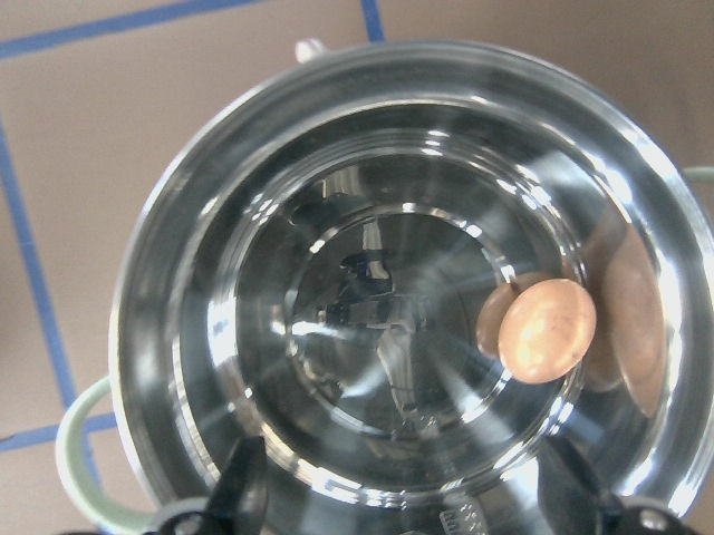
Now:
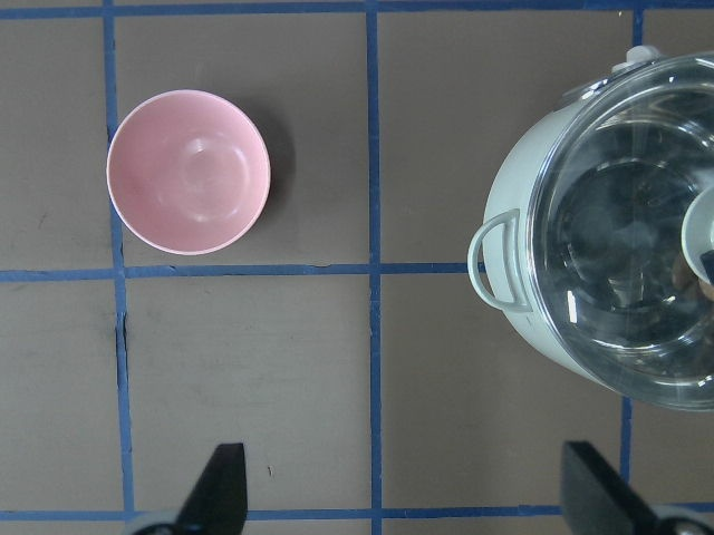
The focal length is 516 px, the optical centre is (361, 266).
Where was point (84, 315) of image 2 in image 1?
out of view
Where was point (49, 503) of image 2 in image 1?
out of view
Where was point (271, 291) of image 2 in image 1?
out of view
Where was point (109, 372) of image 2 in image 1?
out of view
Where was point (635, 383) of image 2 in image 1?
out of view
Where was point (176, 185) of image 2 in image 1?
out of view
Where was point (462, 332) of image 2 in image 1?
hidden
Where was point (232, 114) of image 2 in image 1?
out of view
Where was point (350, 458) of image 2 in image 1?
out of view
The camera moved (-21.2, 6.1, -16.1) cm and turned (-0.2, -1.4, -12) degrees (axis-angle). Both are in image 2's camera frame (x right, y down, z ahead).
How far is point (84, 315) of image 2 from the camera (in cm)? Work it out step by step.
Same point in image 1: out of view, so can't triangulate
Depth: about 48.9 cm
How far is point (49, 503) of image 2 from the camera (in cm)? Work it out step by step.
Same point in image 1: out of view, so can't triangulate
Depth: about 50.2 cm
